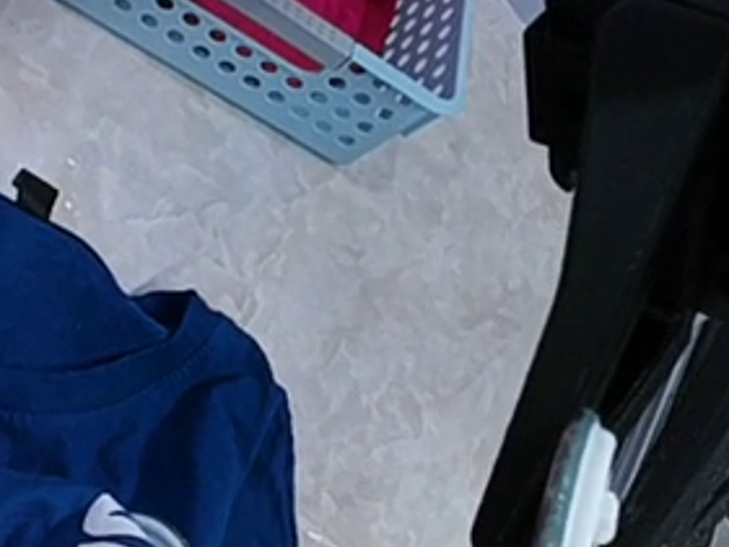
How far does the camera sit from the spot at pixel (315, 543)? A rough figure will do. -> 38cm.
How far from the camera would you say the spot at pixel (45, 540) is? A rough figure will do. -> 23cm.
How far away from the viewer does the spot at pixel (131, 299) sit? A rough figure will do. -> 34cm.
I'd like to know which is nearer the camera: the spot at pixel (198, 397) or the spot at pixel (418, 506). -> The spot at pixel (198, 397).
